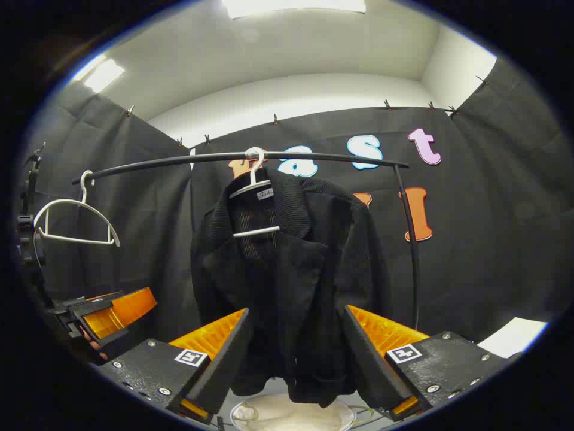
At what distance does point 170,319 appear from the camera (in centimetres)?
80.3

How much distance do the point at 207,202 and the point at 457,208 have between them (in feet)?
5.02

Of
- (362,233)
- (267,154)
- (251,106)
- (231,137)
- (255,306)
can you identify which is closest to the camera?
(362,233)

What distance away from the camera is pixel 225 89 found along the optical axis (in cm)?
167.8

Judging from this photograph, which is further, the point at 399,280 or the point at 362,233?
the point at 399,280

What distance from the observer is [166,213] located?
101.8cm

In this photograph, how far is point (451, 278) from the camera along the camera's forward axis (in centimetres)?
70.0

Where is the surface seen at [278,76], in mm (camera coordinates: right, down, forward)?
(-108, -1752, 1600)

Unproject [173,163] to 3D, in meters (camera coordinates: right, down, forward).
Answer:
(-0.251, -0.131, 0.355)

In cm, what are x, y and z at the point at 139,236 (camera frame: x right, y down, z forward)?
(-80.3, 12.3, 80.8)

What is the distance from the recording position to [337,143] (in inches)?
38.56

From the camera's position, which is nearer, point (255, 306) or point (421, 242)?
point (255, 306)

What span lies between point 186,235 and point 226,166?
1.927 feet

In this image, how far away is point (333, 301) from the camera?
240 mm

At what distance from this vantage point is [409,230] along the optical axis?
428 millimetres

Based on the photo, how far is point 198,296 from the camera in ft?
1.09

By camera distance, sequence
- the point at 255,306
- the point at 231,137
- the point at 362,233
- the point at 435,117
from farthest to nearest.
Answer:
the point at 231,137 > the point at 435,117 > the point at 255,306 > the point at 362,233

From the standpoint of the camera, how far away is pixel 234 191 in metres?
0.38

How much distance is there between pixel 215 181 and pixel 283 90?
1328mm

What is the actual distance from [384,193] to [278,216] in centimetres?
79.6

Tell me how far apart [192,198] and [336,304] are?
4.213ft

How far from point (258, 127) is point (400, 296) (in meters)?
1.46

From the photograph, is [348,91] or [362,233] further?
[348,91]
